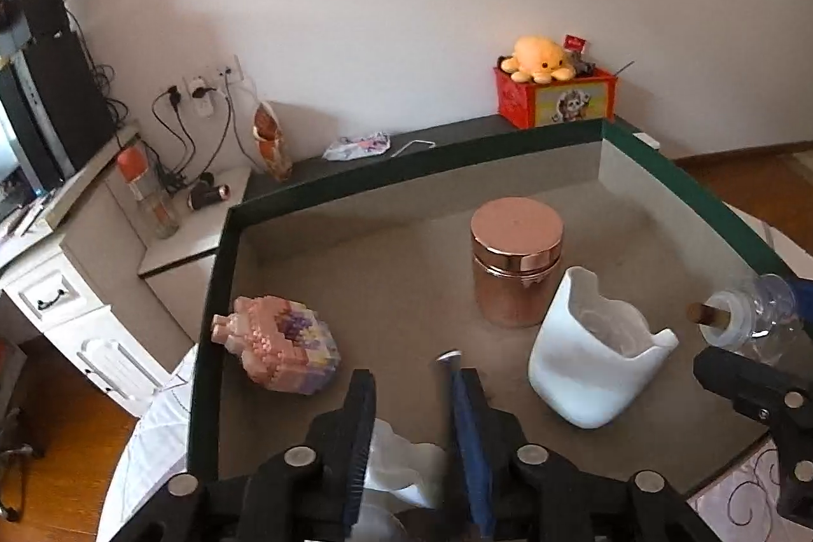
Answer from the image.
**Question:** Would someone be mistaken to describe the orange plush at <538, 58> as smaller than the white holder at <595, 354>?
**Answer:** Yes

**Question:** When carrying the white holder at <595, 354> past obstacles, does the arm need more clearance than with the orange plush?
**Answer:** No

**Question:** With a gradient filter shading the upper part of the frame, which of the copper-lidded jar or the orange plush receives heavier shading?
**Answer:** The orange plush

**Question:** Would the orange plush need a longer hook than the copper-lidded jar to pull it in to the camera?
**Answer:** Yes

